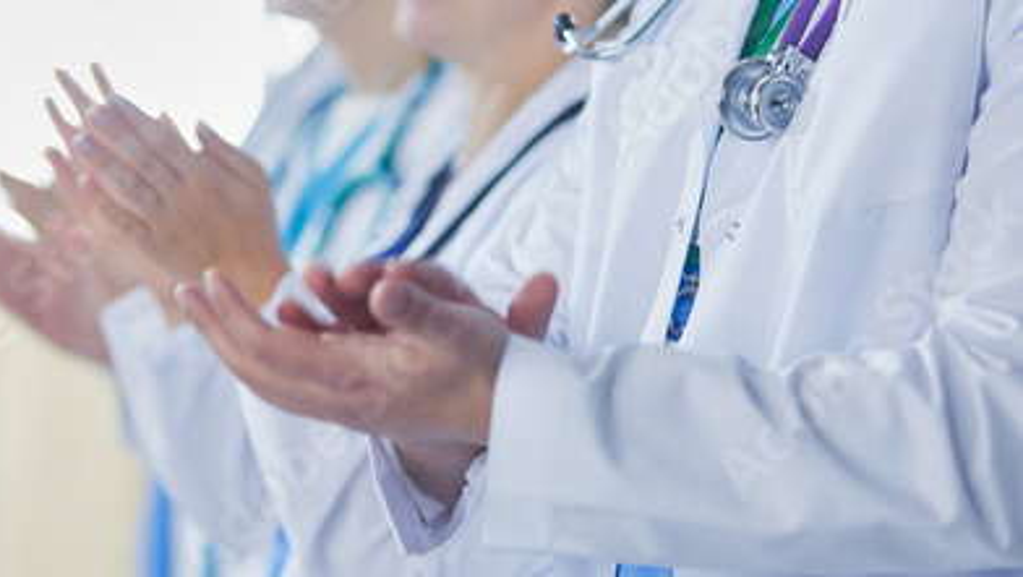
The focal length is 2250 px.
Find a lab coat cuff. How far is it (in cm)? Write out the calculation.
Position in the image: (525, 442)
Endpoints: (512, 546), (538, 343)
Apparent size = sqrt((538 - 512)^2 + (546 - 343)^2) = 205 px
Physical size ≈ 11.5 cm
Distance from the camera = focal length * physical size / apparent size = 2250 * 11.5 / 205 = 126.2 cm
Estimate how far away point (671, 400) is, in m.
1.250
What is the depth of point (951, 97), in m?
1.290
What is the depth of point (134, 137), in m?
1.665
